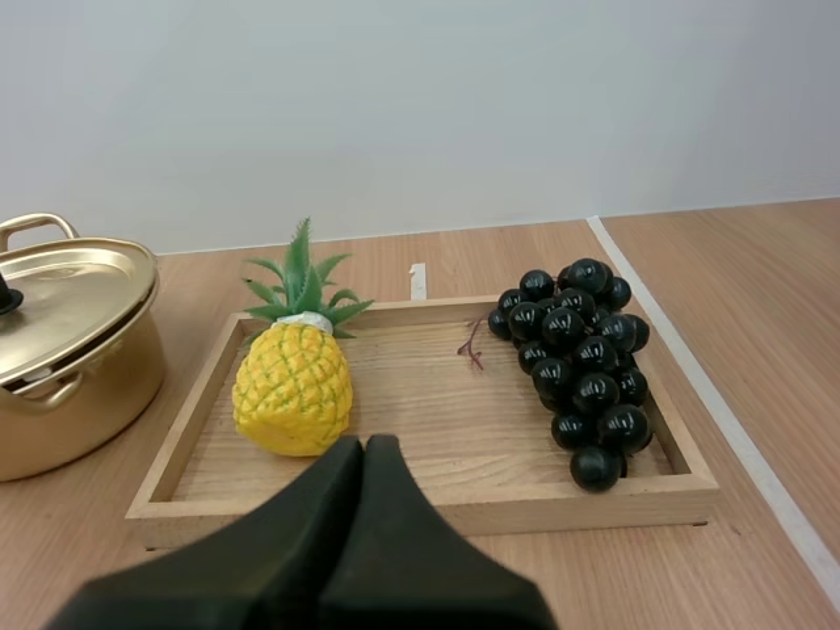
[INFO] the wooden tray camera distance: 26.6 cm
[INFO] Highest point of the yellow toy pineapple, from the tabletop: 7.6 cm
